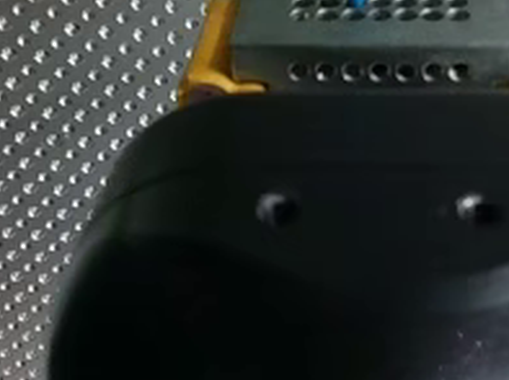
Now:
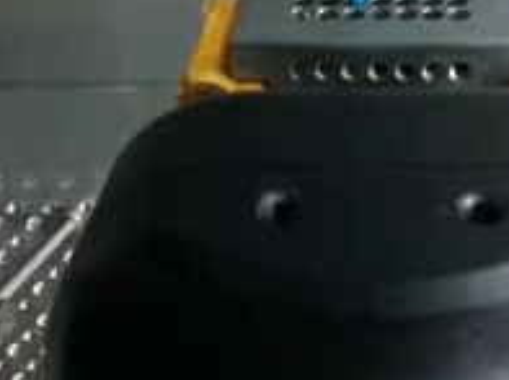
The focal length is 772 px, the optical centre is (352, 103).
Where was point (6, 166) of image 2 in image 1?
out of view
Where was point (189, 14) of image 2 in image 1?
out of view
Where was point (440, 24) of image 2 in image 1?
moved
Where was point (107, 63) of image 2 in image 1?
out of view
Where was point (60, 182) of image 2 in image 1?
out of view
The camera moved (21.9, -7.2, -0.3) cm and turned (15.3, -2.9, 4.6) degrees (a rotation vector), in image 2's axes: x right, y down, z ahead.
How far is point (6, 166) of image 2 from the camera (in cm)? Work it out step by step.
Match in image 1: out of view, so can't triangulate
Depth by eye: about 43.2 cm
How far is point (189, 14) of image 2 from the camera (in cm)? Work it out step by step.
Match in image 1: out of view, so can't triangulate
Depth by eye: about 40.8 cm
